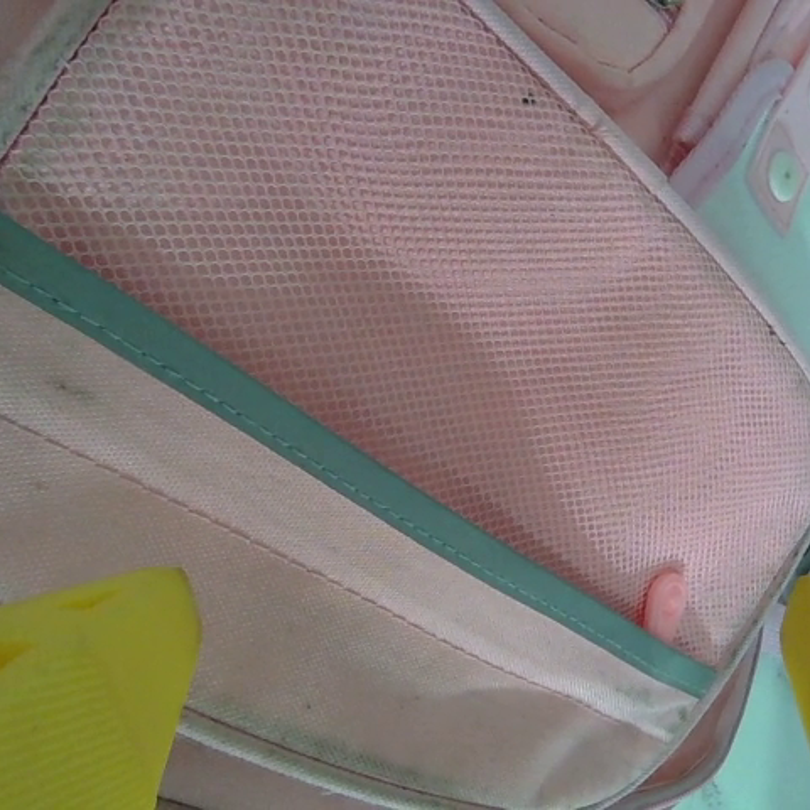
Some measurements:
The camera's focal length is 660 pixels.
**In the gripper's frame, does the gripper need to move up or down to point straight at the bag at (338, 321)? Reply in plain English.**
The gripper should go up.

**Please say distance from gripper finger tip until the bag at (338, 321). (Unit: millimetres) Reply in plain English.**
I estimate 68 millimeters.

